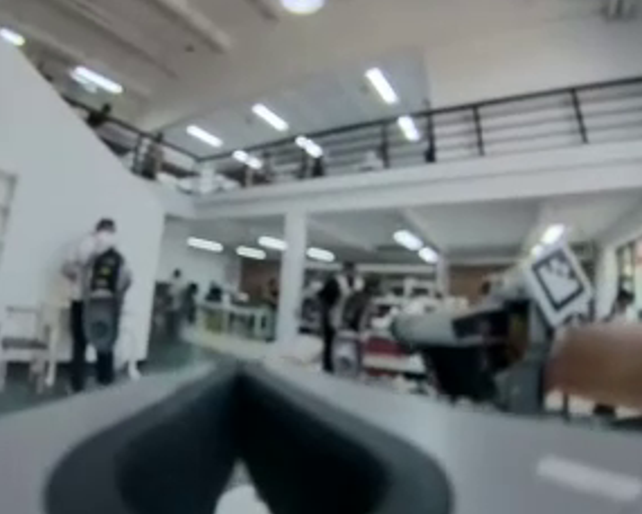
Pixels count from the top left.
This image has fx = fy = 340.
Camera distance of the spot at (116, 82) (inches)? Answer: roughly 255.2 in
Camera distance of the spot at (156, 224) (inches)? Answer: roughly 152.2 in
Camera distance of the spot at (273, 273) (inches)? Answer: roughly 344.6 in
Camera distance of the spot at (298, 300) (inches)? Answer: roughly 193.8 in
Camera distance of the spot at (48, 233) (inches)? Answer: roughly 100.8 in
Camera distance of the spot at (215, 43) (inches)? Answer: roughly 233.9 in
